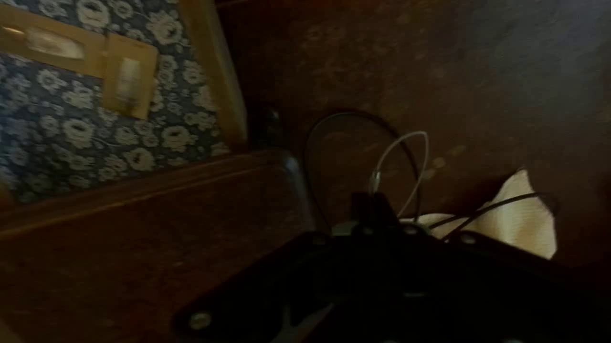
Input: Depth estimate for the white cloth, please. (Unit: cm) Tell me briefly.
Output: 43.5 centimeters from the camera.
